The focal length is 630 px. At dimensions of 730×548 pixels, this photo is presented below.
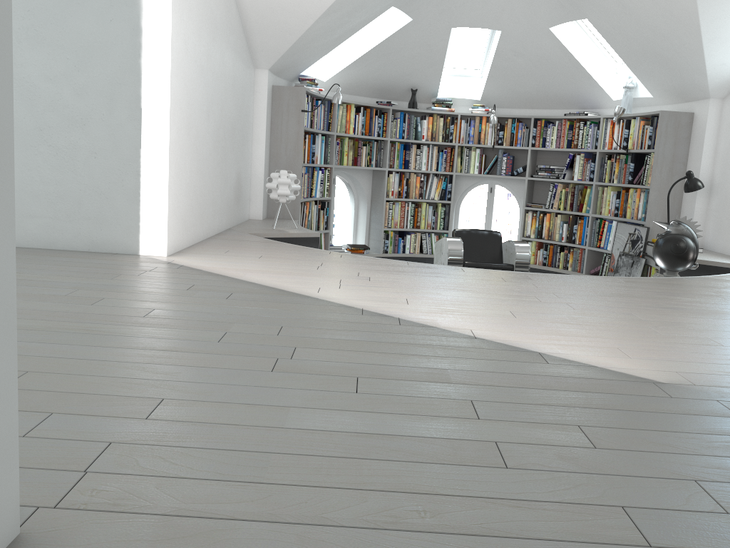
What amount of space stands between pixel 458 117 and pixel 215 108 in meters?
4.25

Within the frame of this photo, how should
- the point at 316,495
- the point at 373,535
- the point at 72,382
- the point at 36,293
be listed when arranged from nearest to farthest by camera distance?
1. the point at 373,535
2. the point at 316,495
3. the point at 72,382
4. the point at 36,293

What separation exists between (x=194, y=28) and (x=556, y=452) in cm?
360

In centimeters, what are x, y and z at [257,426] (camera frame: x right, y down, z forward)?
(-25, 41, 150)

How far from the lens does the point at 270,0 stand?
5.16 m

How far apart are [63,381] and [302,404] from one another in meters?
0.65

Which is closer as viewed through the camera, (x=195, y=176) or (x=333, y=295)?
(x=333, y=295)

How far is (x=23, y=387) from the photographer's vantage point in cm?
164

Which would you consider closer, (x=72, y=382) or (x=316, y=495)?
(x=316, y=495)

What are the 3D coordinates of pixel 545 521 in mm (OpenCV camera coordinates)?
(334, 492, 1168)

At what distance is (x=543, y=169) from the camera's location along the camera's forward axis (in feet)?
26.4

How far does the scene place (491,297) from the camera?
322cm

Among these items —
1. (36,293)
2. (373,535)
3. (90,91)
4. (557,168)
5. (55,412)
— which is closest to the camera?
(373,535)

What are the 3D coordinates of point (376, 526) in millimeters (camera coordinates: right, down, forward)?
(21, 479, 1114)

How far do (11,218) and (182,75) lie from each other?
3185 mm

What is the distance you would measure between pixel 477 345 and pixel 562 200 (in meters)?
5.99

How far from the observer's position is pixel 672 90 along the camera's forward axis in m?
6.58

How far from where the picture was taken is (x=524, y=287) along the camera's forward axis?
139 inches

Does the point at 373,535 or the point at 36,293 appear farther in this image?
the point at 36,293

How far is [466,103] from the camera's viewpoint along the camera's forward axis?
27.8ft

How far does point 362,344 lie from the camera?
87.5 inches

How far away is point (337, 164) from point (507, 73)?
2.40 metres

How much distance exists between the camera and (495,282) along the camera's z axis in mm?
3639
